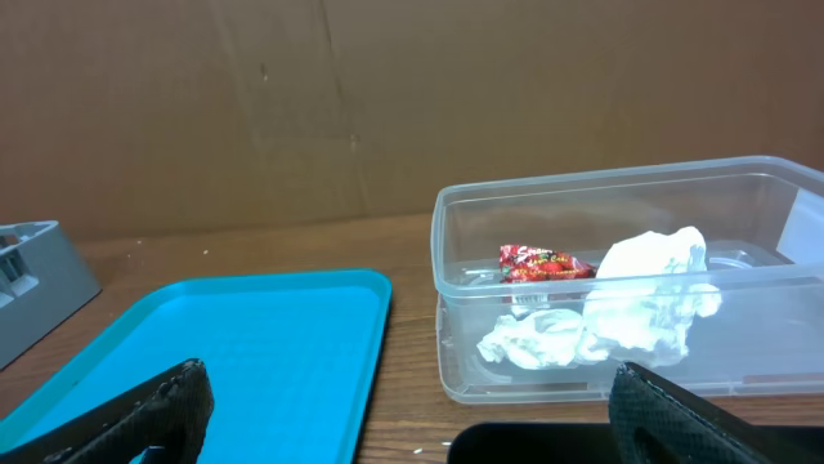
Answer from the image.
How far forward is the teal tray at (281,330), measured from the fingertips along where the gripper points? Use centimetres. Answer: 26.9 cm in the pointing direction.
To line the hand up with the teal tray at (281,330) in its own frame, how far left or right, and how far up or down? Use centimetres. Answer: It's 13.0 cm to the left and 19.6 cm down.
